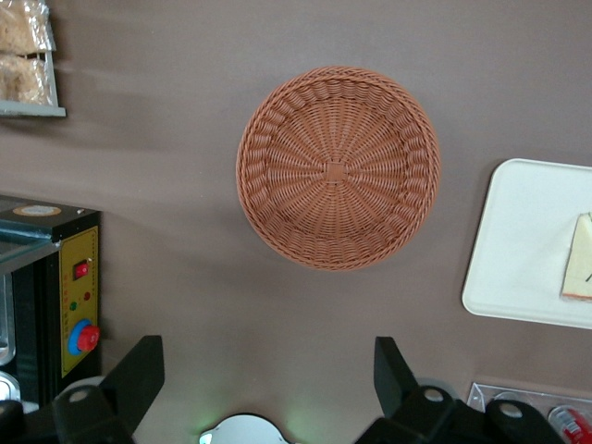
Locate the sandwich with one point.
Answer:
[578, 271]

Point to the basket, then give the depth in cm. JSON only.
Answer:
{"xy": [338, 166], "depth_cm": 55.3}

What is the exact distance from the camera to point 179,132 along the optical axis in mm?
568

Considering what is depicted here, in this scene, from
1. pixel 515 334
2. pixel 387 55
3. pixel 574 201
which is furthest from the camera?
pixel 515 334

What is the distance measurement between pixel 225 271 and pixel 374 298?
0.262 metres

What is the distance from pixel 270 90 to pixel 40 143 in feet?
1.278

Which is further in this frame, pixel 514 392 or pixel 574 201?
pixel 514 392

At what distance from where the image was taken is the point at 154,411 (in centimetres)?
70.5

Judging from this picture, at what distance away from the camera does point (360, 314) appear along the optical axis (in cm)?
63.0

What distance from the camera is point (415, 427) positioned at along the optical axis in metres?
0.088

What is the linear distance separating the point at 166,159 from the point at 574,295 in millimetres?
713

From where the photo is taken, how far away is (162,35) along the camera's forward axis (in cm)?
53.4

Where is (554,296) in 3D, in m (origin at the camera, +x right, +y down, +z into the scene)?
(0.432, 0.117, 0.601)

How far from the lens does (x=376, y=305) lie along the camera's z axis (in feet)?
2.047

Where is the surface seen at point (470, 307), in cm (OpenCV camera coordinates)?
(29.4, 13.8, 61.1)

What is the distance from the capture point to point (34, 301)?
1.656 ft

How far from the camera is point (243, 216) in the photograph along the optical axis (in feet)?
1.958

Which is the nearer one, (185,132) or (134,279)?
(185,132)

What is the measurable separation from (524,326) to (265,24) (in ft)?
2.138
